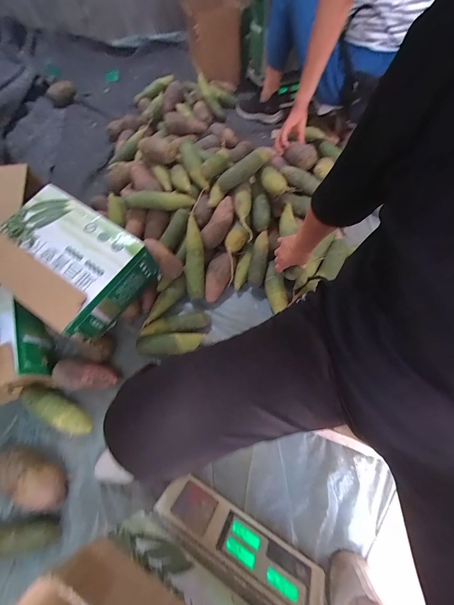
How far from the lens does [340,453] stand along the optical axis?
0.596 meters

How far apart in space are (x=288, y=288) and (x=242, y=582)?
25.50 inches

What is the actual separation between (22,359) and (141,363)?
277 mm

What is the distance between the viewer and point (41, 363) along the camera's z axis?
651 millimetres

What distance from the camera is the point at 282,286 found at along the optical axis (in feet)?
2.458

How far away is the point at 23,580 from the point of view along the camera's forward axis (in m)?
0.507

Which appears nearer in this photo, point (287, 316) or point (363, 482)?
point (287, 316)

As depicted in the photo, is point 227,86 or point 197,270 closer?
point 197,270

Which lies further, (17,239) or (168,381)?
(17,239)

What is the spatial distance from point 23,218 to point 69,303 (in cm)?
30.2

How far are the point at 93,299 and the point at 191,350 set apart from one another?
27.9cm

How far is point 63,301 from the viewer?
55.4cm

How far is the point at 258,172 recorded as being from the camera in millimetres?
807

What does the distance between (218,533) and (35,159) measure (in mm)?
1509

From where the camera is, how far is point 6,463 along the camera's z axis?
53.9cm

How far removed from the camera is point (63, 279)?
0.582m

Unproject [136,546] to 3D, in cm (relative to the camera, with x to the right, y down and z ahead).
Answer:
(-12.9, 34.9, 36.8)

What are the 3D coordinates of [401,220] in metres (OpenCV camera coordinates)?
(0.208, -0.098, 0.308)

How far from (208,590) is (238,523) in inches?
6.72

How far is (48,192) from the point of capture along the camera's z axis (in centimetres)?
69.0

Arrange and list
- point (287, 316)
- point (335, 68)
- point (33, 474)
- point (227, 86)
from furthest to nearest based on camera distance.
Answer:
point (227, 86), point (335, 68), point (33, 474), point (287, 316)

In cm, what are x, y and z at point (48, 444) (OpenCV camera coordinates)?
(-44.0, 35.0, 63.6)

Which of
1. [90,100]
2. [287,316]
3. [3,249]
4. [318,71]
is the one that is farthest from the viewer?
[90,100]
